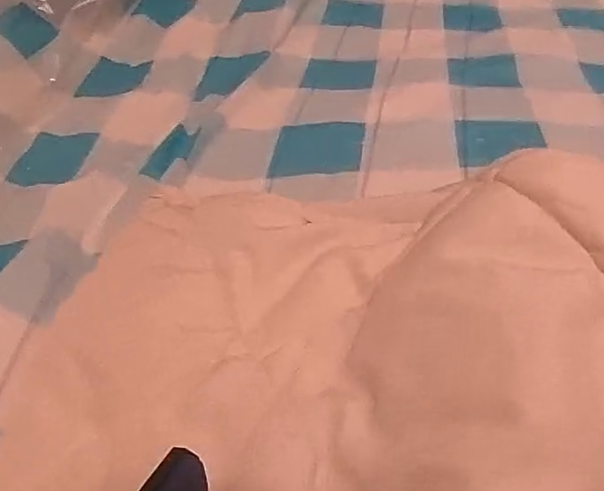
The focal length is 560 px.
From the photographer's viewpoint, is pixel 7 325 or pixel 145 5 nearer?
pixel 7 325

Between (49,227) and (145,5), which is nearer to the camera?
(49,227)

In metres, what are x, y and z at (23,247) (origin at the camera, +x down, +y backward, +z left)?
(-0.002, -0.292, 0.162)

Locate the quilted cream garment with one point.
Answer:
(484, 432)

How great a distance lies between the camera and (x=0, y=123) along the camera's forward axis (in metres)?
0.364

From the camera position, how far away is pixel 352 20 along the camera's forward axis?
47.9 centimetres

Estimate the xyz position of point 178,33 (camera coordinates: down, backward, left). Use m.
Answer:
(-0.189, -0.469, 0.118)

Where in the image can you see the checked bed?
(341,53)

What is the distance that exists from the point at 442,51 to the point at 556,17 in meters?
0.137

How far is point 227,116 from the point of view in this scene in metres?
0.376

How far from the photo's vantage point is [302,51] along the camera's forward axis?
17.31 inches

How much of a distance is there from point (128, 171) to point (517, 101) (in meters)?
0.268

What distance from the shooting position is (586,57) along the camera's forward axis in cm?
40.9

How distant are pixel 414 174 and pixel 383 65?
0.503 feet

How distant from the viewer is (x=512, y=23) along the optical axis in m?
0.460

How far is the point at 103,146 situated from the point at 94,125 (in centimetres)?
3.7

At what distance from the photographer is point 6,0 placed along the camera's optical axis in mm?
414

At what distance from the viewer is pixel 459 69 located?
1.340 ft
